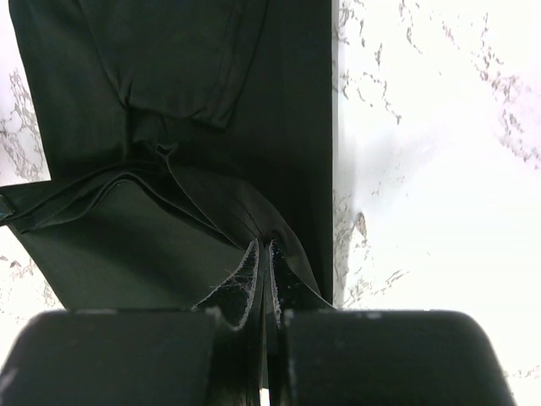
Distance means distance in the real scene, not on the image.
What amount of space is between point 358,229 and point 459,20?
0.116 m

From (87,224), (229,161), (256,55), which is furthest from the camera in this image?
(87,224)

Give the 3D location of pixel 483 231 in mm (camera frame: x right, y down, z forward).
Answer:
(115, 15, 176)

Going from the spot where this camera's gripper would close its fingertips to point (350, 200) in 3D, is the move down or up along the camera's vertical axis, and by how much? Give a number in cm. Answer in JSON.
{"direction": "up", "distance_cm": 2.2}

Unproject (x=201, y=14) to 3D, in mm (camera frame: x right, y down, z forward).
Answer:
(-38, -108, 187)

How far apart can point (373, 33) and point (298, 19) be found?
3.9 centimetres

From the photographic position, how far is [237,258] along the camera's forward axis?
0.708 ft

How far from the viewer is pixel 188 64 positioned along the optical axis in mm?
197

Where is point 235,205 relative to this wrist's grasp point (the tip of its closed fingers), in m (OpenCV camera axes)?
(-0.019, -0.020, 0.053)

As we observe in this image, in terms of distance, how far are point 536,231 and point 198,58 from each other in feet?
0.677

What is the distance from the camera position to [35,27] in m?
0.226

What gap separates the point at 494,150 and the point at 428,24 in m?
0.070

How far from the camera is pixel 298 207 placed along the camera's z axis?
196 millimetres

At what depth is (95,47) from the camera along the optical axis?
0.217 m

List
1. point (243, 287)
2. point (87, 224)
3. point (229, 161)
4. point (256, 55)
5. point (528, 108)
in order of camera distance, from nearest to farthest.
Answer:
point (243, 287) → point (528, 108) → point (256, 55) → point (229, 161) → point (87, 224)

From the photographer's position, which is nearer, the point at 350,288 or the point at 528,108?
the point at 528,108

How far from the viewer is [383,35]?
6.47 inches

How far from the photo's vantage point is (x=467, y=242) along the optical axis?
0.180 m

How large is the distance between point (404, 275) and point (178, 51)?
0.191 m

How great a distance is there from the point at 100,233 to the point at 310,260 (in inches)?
6.05

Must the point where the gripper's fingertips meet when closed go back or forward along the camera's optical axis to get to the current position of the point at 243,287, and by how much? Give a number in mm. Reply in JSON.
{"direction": "back", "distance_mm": 56}

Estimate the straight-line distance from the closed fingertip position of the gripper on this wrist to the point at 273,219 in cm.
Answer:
4.9

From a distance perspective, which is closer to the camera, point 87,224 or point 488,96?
point 488,96

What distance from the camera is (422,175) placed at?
7.01 inches

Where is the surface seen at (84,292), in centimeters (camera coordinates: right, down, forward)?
(-15.4, 7.3, 27.2)

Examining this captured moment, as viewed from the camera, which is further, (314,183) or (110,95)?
(110,95)

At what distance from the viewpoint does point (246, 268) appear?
109 mm
